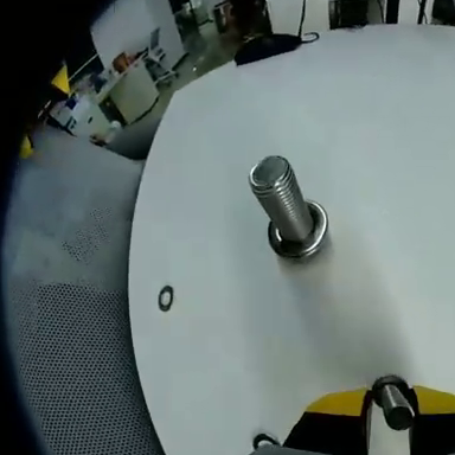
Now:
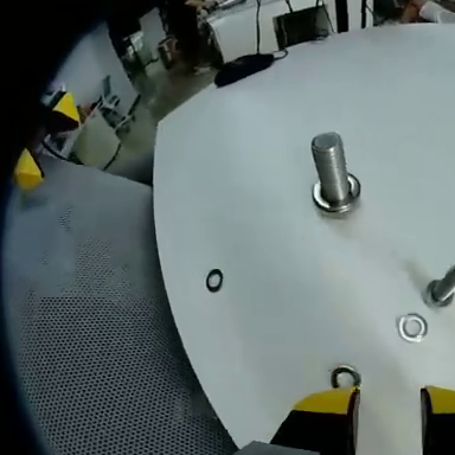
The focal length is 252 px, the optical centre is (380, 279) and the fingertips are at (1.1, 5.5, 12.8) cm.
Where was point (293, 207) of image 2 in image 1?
[255, 235]
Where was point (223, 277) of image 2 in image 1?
[173, 297]
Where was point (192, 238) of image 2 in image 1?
[159, 243]
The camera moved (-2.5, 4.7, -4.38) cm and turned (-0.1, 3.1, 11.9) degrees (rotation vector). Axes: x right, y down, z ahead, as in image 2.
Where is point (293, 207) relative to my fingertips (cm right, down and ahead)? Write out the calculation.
In image 1: (255, 235)
Lens distortion: too large to triangulate
Estimated depth ≈ 19.3 cm
Right of the camera ≈ -7.2 cm
Down from the camera ≈ -5.9 cm
From the fingertips = (right, down, depth) − fingertips = (-7.2, -5.9, 19.3) − (1.1, 5.5, 12.8) = (-8.3, -11.4, 6.5) cm
Between the fingers? no
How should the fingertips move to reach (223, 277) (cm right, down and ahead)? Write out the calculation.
In image 1: (173, 297)
Lens distortion: too large to triangulate
Estimated depth ≈ 17.3 cm
Right of the camera ≈ -12.5 cm
Down from the camera ≈ -0.2 cm
From the fingertips = (right, down, depth) − fingertips = (-12.5, -0.2, 17.3) − (1.1, 5.5, 12.8) = (-13.6, -5.7, 4.5) cm
Between the fingers? no
